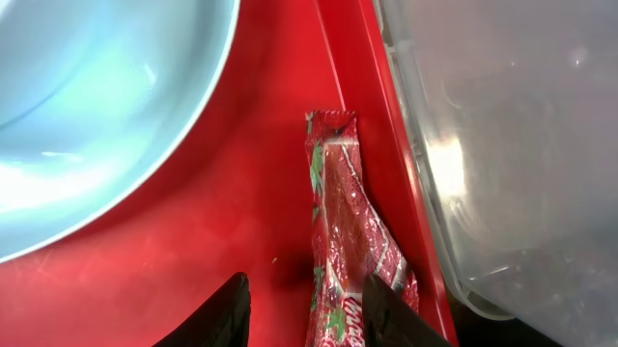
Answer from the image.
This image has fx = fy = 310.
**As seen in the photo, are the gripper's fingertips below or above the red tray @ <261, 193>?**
Below

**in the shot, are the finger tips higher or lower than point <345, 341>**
Higher

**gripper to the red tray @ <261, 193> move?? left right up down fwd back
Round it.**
2 cm to the left, 1 cm up and 3 cm forward

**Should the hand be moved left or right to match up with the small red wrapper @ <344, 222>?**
Right

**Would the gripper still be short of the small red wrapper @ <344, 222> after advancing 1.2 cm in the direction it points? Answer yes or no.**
Yes

